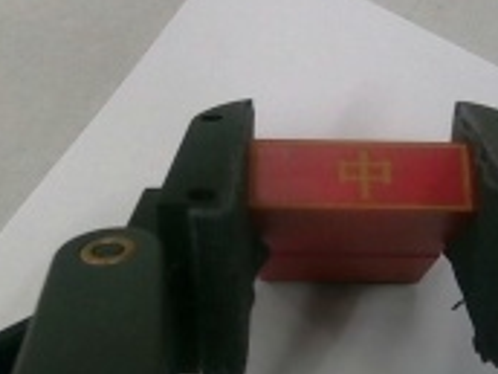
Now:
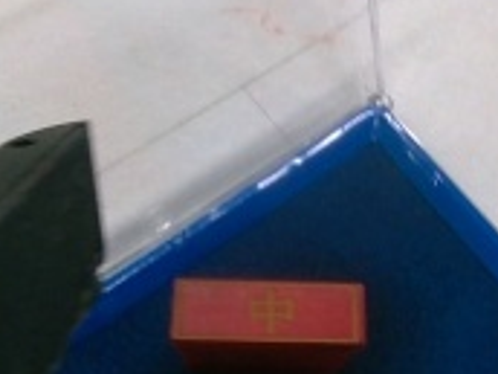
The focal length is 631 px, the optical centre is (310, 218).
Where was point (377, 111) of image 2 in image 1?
out of view
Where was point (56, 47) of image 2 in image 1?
out of view
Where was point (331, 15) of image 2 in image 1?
out of view
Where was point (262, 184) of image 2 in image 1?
out of view
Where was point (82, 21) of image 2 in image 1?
out of view
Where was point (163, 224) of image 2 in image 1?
out of view
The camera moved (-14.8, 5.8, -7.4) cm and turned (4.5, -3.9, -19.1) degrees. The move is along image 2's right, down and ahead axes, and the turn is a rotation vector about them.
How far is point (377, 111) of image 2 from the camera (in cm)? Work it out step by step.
In image 1: out of view, so can't triangulate
Depth ≈ 16.7 cm
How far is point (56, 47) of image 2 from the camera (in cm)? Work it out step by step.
In image 1: out of view, so can't triangulate
Depth ≈ 18.7 cm
